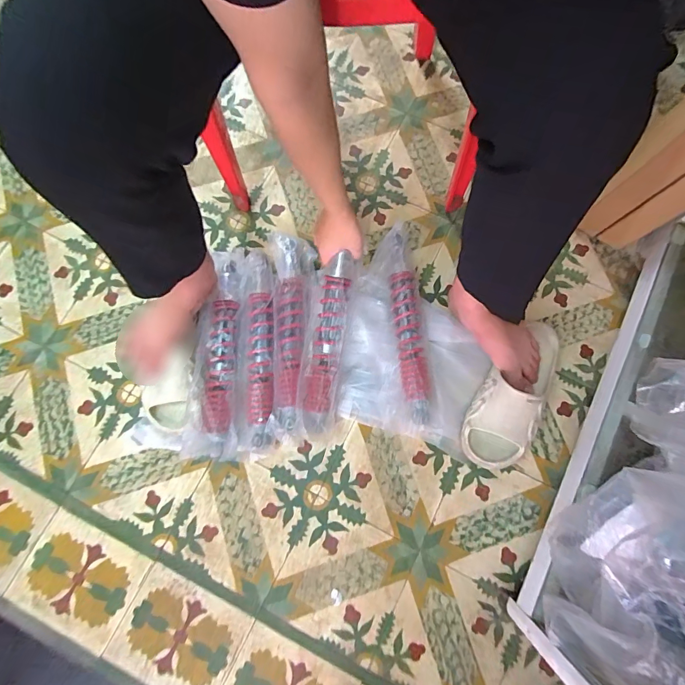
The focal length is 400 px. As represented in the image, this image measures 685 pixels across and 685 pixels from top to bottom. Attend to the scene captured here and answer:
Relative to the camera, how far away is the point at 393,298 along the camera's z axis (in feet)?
2.504

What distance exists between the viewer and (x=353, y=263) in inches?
27.81

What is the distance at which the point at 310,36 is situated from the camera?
35.5 cm

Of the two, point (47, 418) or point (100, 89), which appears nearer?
point (100, 89)

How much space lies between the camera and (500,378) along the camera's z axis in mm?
685

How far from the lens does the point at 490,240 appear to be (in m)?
0.590

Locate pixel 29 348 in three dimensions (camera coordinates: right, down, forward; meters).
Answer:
(-0.597, 0.010, 0.799)

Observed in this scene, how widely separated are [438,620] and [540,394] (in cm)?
41.8

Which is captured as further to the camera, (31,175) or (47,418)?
(47,418)

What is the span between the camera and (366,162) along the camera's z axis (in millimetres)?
863

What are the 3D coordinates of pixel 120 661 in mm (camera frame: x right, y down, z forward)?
(-357, 514, 673)

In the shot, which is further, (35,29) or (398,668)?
(398,668)

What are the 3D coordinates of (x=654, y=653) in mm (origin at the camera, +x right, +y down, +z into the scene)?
(298, 295, 376)

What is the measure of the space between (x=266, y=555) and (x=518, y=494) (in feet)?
1.484

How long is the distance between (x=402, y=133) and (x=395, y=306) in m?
0.413

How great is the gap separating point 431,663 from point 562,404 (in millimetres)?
493

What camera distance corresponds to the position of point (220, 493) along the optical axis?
2.394 feet

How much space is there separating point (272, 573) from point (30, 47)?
2.408ft

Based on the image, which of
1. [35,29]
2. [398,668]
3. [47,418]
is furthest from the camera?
[47,418]

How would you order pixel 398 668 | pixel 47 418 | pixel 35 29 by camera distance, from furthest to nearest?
pixel 47 418
pixel 398 668
pixel 35 29

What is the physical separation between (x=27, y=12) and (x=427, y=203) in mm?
678

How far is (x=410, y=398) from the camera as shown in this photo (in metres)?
0.695

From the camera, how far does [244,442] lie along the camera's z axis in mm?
708
